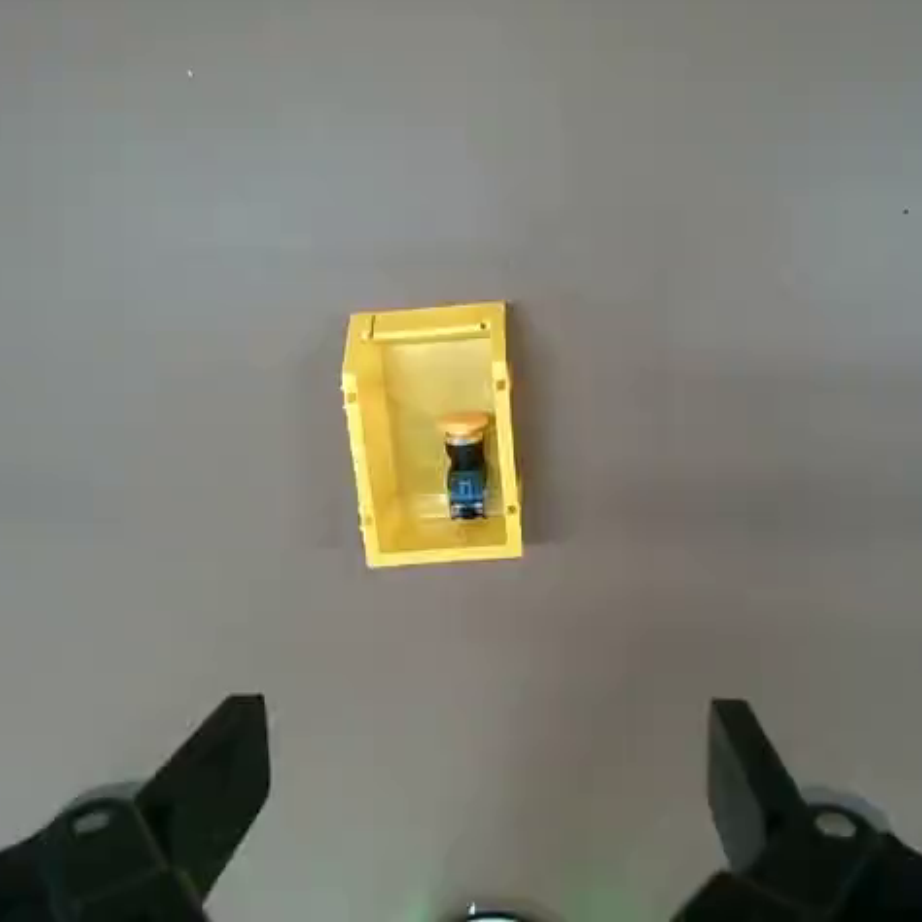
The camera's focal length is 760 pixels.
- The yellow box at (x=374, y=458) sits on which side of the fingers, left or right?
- Left.
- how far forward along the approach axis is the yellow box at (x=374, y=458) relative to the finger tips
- 15.8 in.
